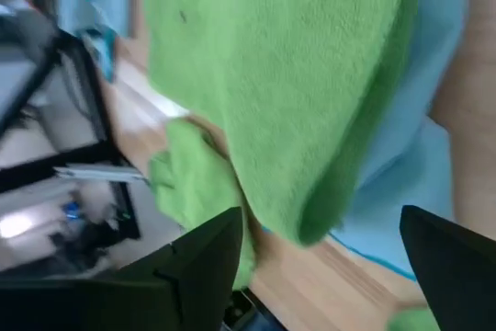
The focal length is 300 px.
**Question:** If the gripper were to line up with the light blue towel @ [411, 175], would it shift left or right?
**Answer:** My answer: right.

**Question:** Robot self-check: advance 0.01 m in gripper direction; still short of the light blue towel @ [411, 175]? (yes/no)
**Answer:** yes

